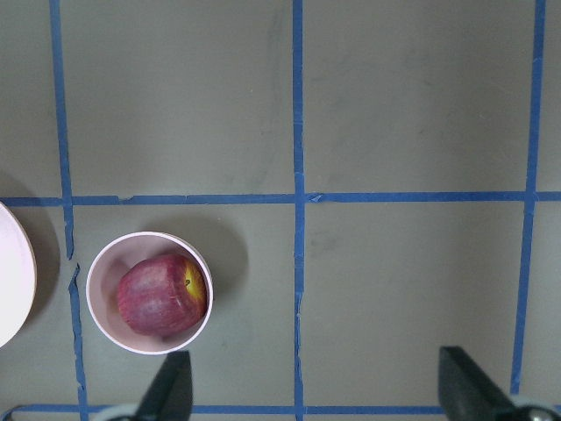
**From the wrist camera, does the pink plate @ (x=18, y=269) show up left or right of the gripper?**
Left

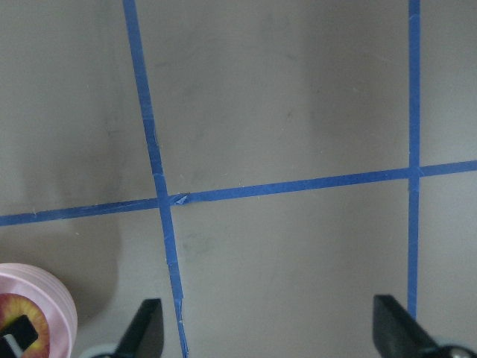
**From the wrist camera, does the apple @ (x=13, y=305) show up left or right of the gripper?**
Left

